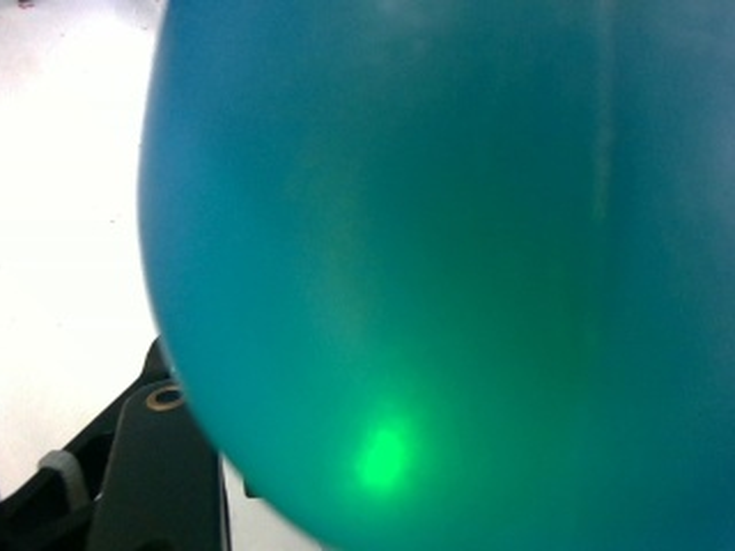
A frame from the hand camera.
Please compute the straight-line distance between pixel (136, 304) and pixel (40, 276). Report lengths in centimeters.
Close to 5.0 centimeters.
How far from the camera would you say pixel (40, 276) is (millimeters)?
Approximately 224 millimeters.
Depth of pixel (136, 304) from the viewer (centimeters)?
Looks like 21.5 centimeters.
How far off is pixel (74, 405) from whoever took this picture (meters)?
The depth is 0.191 meters.
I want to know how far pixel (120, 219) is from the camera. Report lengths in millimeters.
Close to 240 millimeters.
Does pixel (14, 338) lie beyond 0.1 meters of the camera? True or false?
true
